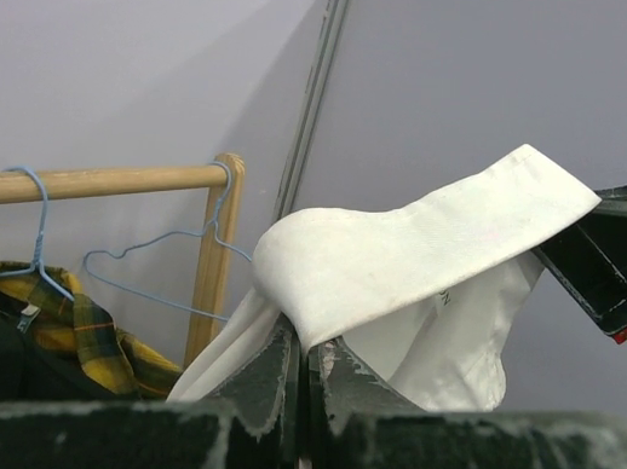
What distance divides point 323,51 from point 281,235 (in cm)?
88.4

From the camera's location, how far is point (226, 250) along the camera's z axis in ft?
2.122

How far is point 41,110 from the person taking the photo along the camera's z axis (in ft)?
1.926

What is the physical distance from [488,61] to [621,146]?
24.3cm

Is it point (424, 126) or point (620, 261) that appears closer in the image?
point (620, 261)

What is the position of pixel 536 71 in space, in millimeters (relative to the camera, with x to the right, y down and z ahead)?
(344, -251, 733)

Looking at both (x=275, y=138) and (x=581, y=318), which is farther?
(x=275, y=138)

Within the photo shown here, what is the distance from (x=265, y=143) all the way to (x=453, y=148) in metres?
0.358

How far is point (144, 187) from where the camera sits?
20.23 inches

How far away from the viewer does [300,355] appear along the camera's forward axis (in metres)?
0.101

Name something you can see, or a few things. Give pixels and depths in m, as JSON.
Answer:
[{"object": "wooden rail", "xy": [63, 183], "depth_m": 0.444}, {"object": "rail stand plain lilac-grey walls", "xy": [99, 59], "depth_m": 0.619}, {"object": "thin metal post", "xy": [323, 73], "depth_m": 0.963}]

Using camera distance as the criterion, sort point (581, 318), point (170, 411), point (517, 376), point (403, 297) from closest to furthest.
point (170, 411)
point (403, 297)
point (581, 318)
point (517, 376)

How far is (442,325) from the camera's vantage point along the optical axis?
238 millimetres

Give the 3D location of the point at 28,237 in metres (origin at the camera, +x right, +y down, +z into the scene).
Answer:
(-0.378, 0.004, 0.621)

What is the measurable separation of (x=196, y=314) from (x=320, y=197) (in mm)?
425

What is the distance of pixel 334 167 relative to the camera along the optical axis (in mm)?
986

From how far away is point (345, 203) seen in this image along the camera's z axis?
97.8 centimetres

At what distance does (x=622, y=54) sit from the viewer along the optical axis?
2.175 ft
